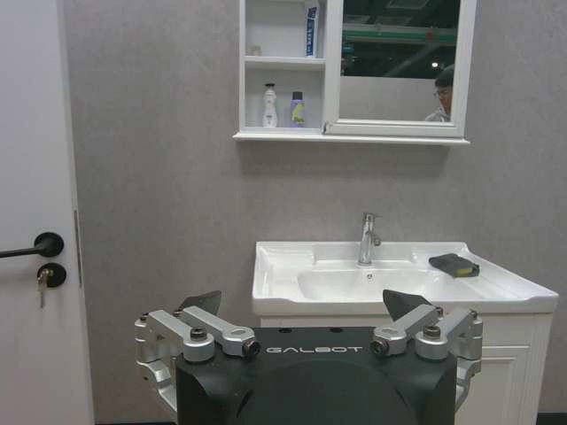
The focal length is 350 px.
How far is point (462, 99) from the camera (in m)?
1.085
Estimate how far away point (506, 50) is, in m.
1.151
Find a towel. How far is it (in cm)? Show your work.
Location: (454, 264)
Edge pixels: (434, 256), (477, 276)
Size in pixels = √((477 - 434)² + (276 - 256)²) = 47 px
True size ≈ 14.5 cm
Depth = focal length × true size / size in pixels = 350 × 14.5 / 47 = 108.0 cm
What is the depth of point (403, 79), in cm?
111.2
